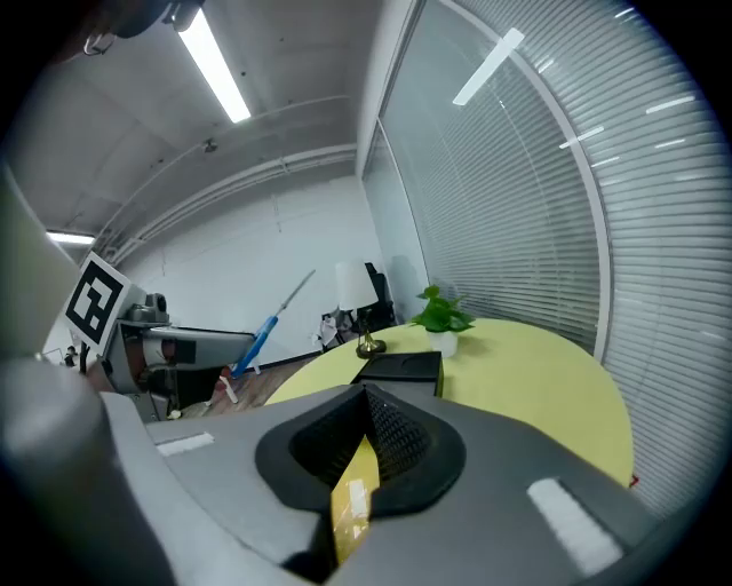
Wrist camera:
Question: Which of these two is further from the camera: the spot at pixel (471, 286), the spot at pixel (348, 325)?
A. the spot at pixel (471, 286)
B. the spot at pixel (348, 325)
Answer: B

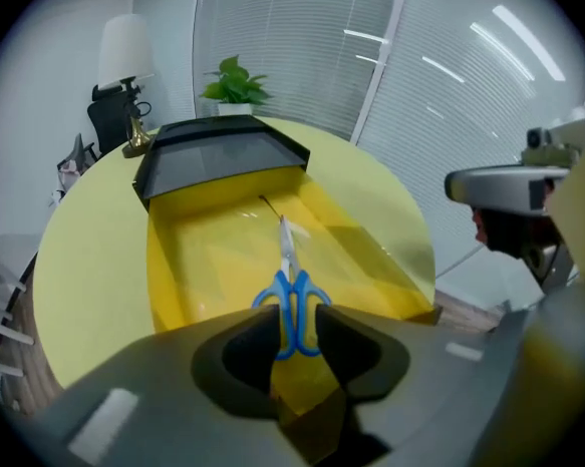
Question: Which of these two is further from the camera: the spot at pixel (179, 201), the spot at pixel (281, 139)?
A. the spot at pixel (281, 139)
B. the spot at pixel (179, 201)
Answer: A

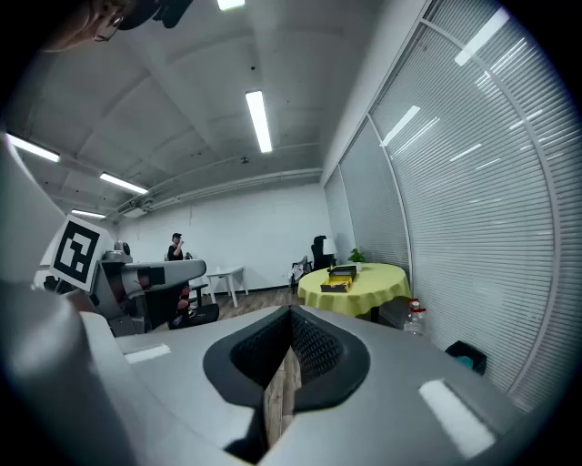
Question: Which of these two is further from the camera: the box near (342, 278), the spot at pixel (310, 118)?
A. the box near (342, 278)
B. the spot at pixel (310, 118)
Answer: B

